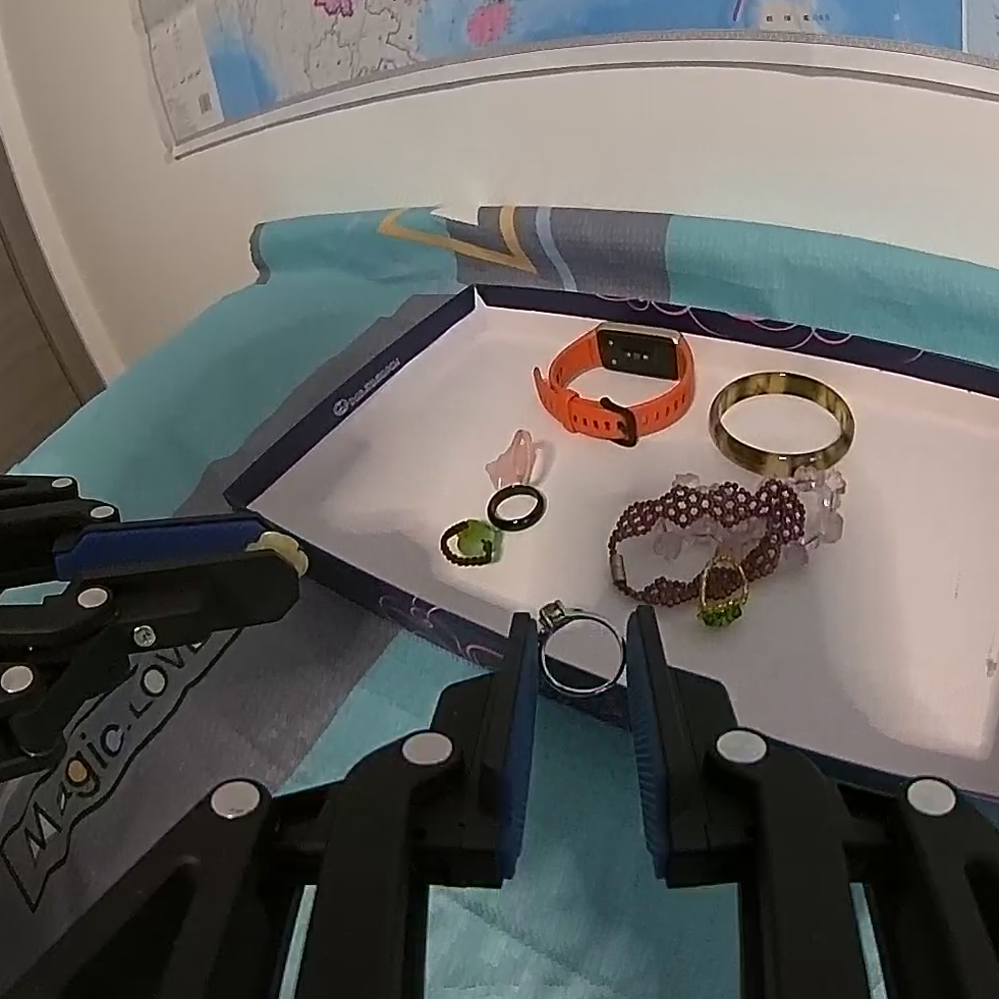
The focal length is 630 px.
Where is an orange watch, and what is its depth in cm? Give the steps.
Pixel: (633, 349)
Edge pixels: (558, 421), (686, 344)
Apparent span = √((686 − 558)² + (421 − 344)²) = 149 px
True span ≈ 6.8 cm
Distance from the camera = focal length × true span / apparent span = 630 × 6.8 / 149 = 28.8 cm
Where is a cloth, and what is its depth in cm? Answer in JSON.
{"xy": [588, 960], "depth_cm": 12.2}
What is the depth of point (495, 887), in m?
0.07
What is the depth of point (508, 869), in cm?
6.8
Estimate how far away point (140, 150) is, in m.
0.59
